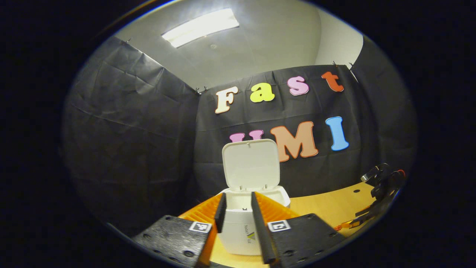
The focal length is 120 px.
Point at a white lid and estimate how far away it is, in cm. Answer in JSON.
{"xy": [250, 155], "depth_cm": 38.3}
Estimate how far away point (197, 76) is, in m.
2.023
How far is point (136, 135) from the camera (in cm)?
52.3
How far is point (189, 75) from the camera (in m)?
1.934
